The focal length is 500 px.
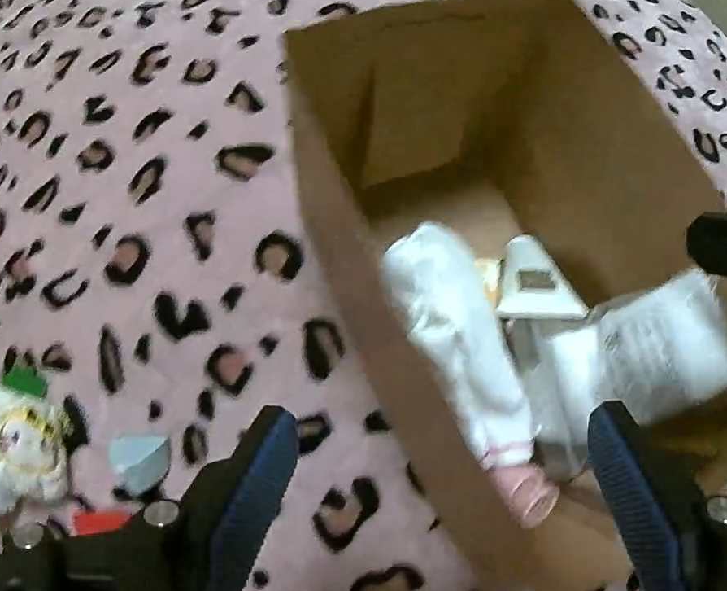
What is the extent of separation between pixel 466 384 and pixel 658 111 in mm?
162

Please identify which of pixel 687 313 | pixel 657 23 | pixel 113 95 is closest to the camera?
pixel 687 313

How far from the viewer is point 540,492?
21.0 cm

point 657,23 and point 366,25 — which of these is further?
point 657,23

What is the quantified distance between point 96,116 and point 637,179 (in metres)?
0.411

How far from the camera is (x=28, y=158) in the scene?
0.356 metres

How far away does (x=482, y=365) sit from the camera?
23.3 centimetres

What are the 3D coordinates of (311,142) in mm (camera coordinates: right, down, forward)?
(-22, -60, 194)

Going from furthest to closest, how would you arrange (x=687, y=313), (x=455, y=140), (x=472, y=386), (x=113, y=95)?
(x=113, y=95), (x=455, y=140), (x=472, y=386), (x=687, y=313)

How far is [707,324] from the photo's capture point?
0.181 m

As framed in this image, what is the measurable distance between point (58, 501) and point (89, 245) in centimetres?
18.4

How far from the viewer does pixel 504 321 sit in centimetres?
25.4

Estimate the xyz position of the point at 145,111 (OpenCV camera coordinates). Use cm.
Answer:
(-18.6, -14.8, 37.1)

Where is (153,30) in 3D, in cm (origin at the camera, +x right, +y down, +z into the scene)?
(-21.2, -24.6, 40.4)

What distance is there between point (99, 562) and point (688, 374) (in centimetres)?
21.8

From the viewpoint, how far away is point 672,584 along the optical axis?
2.35 inches

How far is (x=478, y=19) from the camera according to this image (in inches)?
8.37

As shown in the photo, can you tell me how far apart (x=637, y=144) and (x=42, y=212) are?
0.415 meters

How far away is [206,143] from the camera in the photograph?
35.9 cm

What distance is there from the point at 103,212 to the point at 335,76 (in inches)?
8.82

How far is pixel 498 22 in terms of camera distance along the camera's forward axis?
21.8 centimetres

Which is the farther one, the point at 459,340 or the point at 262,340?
the point at 262,340

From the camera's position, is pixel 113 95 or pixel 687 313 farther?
pixel 113 95
